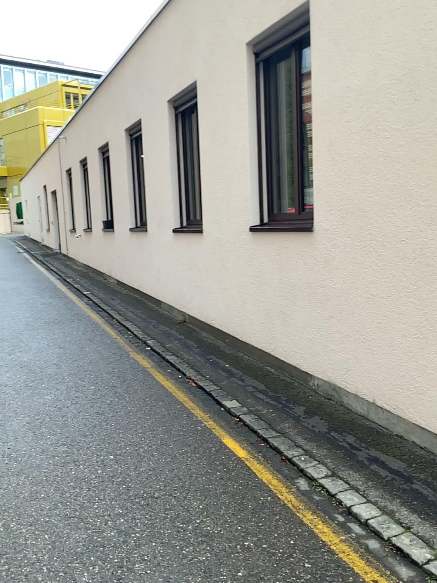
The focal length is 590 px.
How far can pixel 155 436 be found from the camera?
4.09 metres

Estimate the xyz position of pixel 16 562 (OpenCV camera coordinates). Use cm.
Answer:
(-89, 120, 263)

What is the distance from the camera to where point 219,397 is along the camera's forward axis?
194 inches

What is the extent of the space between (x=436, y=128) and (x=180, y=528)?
2547 millimetres

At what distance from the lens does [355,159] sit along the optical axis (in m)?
4.08

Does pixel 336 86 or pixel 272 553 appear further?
pixel 336 86

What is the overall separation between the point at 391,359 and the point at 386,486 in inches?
36.7

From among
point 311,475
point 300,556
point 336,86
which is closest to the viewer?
point 300,556

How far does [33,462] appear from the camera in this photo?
3628 millimetres

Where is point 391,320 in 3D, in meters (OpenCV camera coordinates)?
(1.14, 0.19, 3.89)

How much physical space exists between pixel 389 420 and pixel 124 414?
76.0 inches

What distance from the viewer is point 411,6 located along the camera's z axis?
11.2 ft

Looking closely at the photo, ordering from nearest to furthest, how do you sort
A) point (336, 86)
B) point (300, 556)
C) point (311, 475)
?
point (300, 556) → point (311, 475) → point (336, 86)

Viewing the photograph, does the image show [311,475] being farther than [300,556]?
Yes

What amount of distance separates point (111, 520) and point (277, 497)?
0.91 metres

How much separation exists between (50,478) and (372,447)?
6.46ft

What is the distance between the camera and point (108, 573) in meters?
2.57

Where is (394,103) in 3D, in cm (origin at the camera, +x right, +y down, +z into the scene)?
(109, -116, 363)

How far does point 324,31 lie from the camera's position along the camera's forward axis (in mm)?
4334

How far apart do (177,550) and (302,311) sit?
261 centimetres

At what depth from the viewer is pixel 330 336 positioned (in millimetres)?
4603

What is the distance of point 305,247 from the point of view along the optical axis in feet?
15.9

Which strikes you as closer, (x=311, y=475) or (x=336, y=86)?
(x=311, y=475)
